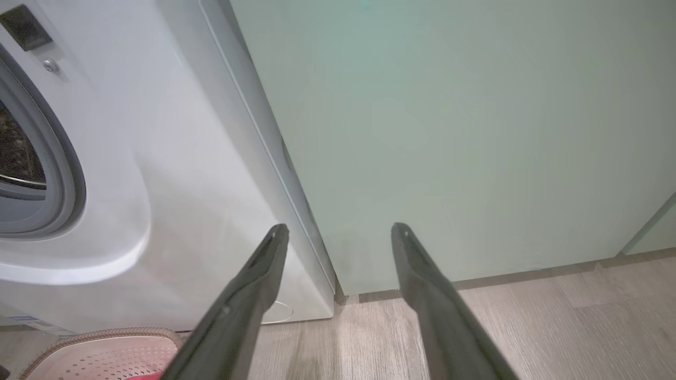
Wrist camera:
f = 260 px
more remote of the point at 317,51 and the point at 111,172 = The point at 111,172
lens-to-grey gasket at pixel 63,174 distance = 23.9 cm
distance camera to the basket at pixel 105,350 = 41.1 cm
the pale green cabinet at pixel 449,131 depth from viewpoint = 21.8 cm
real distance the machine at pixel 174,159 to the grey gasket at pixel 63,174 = 13.6 cm
